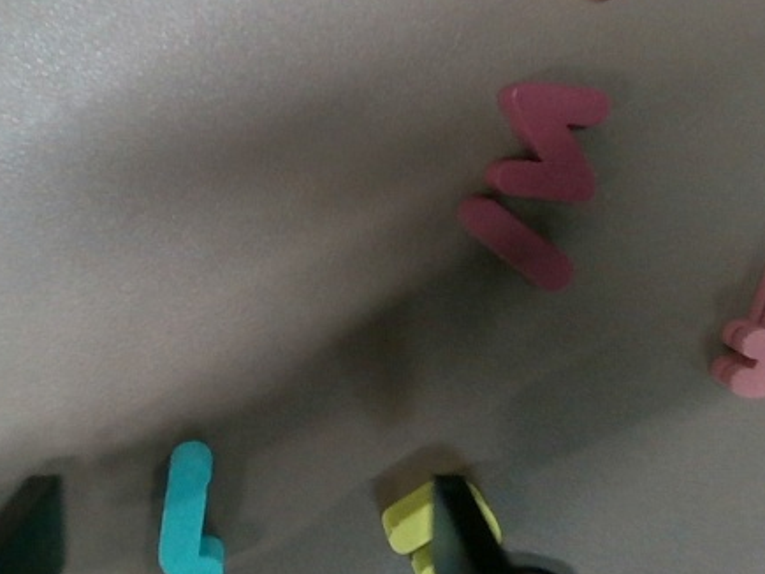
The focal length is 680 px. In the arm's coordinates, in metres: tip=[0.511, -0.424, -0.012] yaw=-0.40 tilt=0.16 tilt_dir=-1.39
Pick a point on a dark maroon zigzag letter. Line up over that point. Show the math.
Dark maroon zigzag letter: pixel (535, 180)
Where the gripper would land: (247, 494)
Gap right in the picture ≈ 0.064 m
Gap up in the picture ≈ 0.076 m
Picture right, in the arm's axes = (cos(yaw), sin(yaw)) = (cos(-0.40), sin(-0.40)) = (0.921, -0.389)
Picture up, in the arm's axes = (-sin(yaw), cos(yaw)) = (0.389, 0.921)
Move = gap right · picture right + gap up · picture up = 0.064 · (0.921, -0.389) + 0.076 · (0.389, 0.921) = (0.089, 0.045) m
Goal = tip + move = (0.511, -0.424) + (0.089, 0.045) = (0.600, -0.379) m
Length of the move = √(0.089² + 0.045²) = 0.100 m
Lined up to begin with (within 0.02 m)? 0.100 ≥ 0.02, so no
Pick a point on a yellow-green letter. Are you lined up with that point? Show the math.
Yellow-green letter: pixel (417, 525)
Where the gripper would land: (247, 494)
Gap right in the picture ≈ 0.039 m
Gap up in the picture ≈ -0.005 m
Picture right, in the arm's axes = (cos(yaw), sin(yaw)) = (cos(-0.40), sin(-0.40)) = (0.921, -0.389)
Picture up, in the arm's axes = (-sin(yaw), cos(yaw)) = (0.389, 0.921)
Move = gap right · picture right + gap up · picture up = 0.039 · (0.921, -0.389) + (-0.005) · (0.389, 0.921) = (0.034, -0.020) m
Goal = tip + move = (0.511, -0.424) + (0.034, -0.020) = (0.545, -0.444) m
Length of the move = √(0.034² + (-0.020)²) = 0.039 m
Lined up (within 0.02 m)? 0.039 ≥ 0.02, so no
